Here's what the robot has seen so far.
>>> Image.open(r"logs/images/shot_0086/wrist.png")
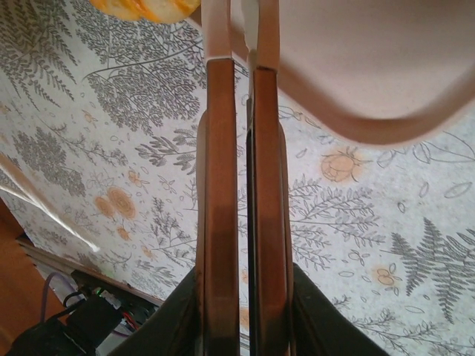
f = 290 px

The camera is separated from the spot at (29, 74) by 0.27 meters.
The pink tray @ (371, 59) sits 0.12 meters from the camera.
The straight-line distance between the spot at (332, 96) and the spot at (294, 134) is 0.03 meters.
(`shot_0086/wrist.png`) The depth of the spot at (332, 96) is 0.14 meters.
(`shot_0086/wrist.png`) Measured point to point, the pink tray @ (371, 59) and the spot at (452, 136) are 0.05 meters apart.
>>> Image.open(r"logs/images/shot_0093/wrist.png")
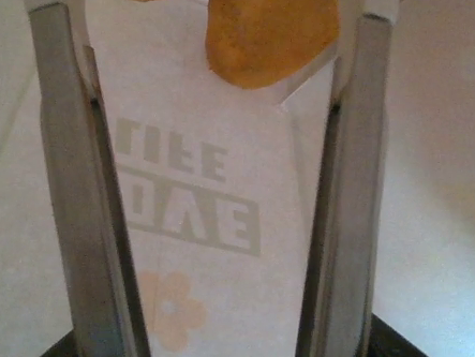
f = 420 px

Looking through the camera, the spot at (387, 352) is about 0.07 meters away.
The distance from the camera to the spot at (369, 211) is 0.08 meters.
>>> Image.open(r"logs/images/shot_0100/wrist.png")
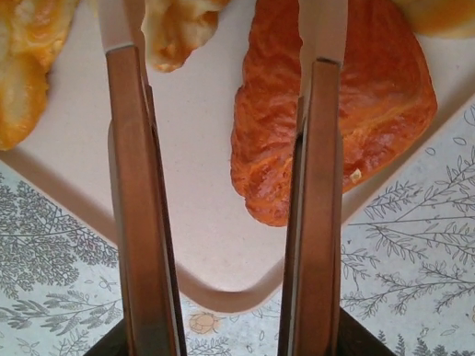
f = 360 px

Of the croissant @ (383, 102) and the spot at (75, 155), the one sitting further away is the spot at (75, 155).
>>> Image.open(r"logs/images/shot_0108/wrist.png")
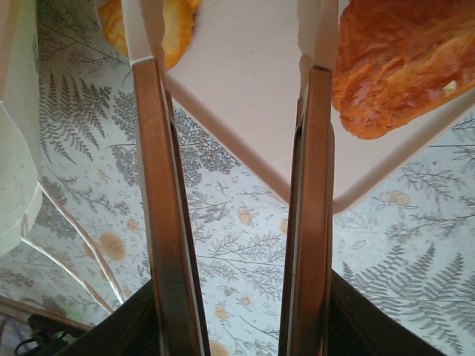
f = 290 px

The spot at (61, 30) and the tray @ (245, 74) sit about 0.20 meters from each other.
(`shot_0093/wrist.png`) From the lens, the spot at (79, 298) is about 0.07 meters away.
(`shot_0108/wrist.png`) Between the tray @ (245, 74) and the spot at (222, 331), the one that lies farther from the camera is the spot at (222, 331).
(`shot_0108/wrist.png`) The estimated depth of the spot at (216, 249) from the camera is 0.29 meters.
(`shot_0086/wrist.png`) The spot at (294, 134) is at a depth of 0.16 meters.
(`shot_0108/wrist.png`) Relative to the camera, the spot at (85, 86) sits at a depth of 0.29 meters.
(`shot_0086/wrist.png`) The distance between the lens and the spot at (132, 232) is 0.33 meters.
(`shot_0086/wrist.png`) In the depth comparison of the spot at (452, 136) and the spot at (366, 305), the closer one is the spot at (452, 136).
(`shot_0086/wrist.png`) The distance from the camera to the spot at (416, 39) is 0.11 meters.
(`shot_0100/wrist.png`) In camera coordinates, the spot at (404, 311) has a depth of 0.23 meters.
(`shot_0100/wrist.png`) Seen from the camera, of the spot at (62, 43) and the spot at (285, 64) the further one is the spot at (62, 43).
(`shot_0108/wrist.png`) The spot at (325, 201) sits 0.08 meters from the camera.
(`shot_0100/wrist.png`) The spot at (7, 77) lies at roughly 0.19 meters from the camera.
